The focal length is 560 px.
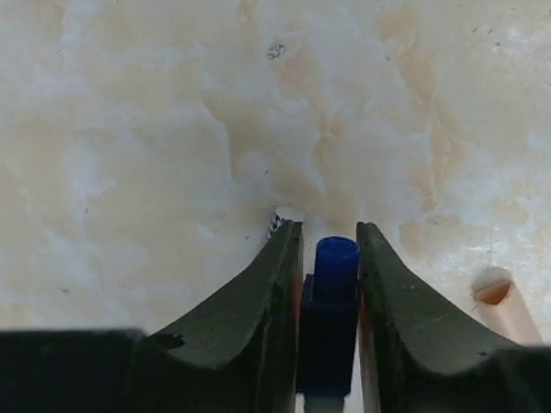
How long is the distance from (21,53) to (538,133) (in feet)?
0.515

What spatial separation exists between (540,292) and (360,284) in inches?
3.20

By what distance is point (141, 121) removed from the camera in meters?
0.176

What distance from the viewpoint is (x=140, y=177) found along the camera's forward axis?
0.183 metres

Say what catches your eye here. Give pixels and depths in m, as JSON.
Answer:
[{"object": "peach cap", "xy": [502, 302], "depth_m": 0.157}, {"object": "blue pen cap", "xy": [333, 302], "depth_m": 0.115}]

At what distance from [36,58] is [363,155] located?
0.105 m

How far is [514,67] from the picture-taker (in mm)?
143

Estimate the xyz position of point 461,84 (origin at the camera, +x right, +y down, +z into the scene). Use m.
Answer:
(0.051, -0.034, 0.148)

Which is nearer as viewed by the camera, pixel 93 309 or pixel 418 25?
pixel 418 25

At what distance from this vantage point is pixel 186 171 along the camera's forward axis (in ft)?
0.585

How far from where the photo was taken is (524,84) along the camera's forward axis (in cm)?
14.4

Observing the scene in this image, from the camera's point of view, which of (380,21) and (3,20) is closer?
(380,21)

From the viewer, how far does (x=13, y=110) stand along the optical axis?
0.185m

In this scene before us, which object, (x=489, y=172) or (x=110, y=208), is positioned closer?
(x=489, y=172)

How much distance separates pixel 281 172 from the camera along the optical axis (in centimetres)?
17.0

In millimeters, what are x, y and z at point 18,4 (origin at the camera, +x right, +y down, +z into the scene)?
(-77, -61, 171)

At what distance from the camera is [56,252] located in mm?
202
